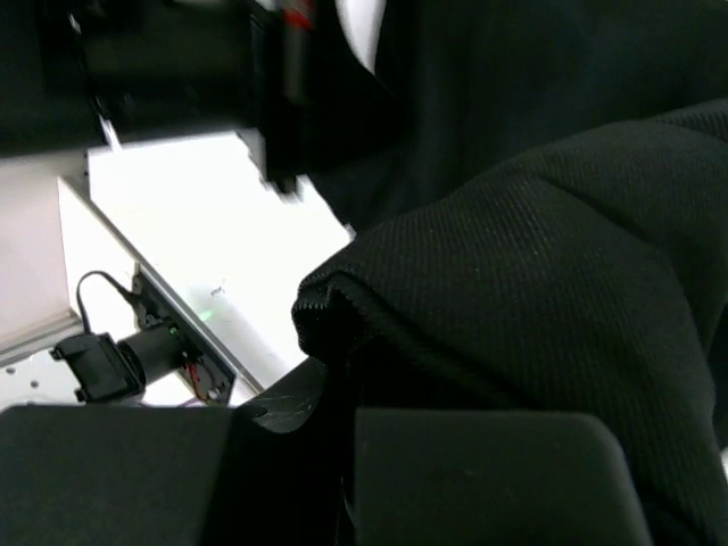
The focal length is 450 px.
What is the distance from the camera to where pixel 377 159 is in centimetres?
26.3

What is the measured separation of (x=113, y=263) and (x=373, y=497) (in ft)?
2.160

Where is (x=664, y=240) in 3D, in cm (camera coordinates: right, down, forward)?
(7.1, -0.7, 10.5)

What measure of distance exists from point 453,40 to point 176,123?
0.141m

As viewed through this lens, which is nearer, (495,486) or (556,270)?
(495,486)

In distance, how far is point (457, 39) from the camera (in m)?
0.224

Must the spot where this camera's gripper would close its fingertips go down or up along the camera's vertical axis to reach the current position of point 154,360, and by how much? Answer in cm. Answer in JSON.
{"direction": "down", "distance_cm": 8.2}

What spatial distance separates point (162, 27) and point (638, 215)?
17.0 centimetres

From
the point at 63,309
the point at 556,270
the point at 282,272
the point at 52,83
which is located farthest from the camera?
the point at 63,309

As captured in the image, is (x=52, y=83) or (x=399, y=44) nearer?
(x=52, y=83)

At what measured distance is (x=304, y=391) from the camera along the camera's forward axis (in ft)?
0.283

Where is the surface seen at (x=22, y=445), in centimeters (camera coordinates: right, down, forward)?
(-2.5, 1.3, 3.2)

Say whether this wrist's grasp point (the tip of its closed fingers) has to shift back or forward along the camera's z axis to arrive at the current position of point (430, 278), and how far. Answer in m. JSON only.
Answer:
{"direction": "back", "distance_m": 0.061}

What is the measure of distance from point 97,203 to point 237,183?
0.299 meters

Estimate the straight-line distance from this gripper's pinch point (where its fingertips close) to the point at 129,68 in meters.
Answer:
0.124

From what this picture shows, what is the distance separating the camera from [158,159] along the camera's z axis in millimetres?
447

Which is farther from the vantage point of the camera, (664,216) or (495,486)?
(664,216)

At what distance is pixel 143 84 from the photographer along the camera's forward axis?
6.55 inches

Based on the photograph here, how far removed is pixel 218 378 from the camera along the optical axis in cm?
51.3

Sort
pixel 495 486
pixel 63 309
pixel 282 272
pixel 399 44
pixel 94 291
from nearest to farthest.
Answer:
pixel 495 486
pixel 399 44
pixel 282 272
pixel 94 291
pixel 63 309

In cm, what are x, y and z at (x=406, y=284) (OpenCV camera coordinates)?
(0.7, 0.3, 8.7)

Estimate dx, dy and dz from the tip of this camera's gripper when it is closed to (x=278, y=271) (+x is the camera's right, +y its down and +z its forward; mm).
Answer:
(-74, -18, 245)

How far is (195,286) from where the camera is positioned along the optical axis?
0.492m

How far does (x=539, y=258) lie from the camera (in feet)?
0.297

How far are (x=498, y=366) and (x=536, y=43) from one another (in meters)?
0.181

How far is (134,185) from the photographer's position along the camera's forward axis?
49.6cm

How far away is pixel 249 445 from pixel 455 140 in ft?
0.746
